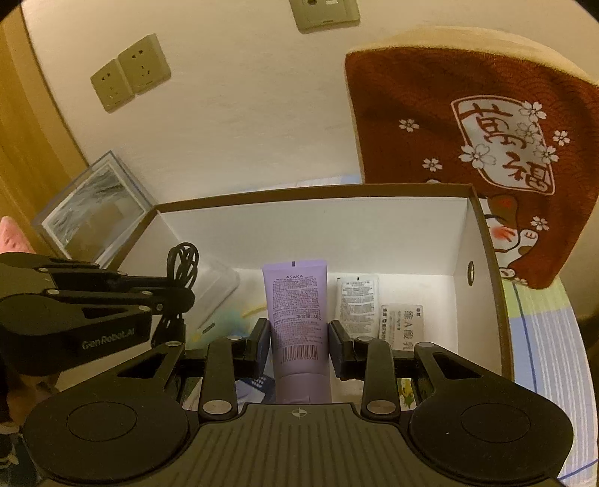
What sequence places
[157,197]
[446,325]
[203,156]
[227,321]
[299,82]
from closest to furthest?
[446,325]
[227,321]
[299,82]
[203,156]
[157,197]

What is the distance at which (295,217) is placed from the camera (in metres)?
0.26

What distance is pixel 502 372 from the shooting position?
4.16 inches

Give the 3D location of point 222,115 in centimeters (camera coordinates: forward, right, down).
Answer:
(39.5, -12.2, -23.1)

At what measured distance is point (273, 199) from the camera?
25.4 centimetres

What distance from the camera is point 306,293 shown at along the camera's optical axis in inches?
5.99

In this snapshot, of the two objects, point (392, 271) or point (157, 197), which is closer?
point (392, 271)

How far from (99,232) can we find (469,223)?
0.58m

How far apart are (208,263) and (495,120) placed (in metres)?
0.37

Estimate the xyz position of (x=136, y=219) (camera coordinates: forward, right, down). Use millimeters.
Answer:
(494, -326, -80)

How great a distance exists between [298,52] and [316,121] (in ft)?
0.37

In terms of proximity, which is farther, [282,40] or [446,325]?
[282,40]

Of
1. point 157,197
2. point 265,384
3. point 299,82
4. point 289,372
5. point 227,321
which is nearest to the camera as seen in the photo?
point 289,372

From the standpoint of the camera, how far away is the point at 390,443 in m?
0.04

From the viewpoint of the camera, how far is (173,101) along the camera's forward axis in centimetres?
37.9

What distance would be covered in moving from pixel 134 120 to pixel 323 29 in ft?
1.19

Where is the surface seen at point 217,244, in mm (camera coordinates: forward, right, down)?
(332, -99, -18)

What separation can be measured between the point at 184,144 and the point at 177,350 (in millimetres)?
458

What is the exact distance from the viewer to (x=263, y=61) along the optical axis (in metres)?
0.33

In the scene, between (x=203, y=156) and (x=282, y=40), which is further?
(x=203, y=156)

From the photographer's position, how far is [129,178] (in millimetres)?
475

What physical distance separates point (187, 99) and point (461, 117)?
0.40 metres

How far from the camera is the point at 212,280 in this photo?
1.182ft
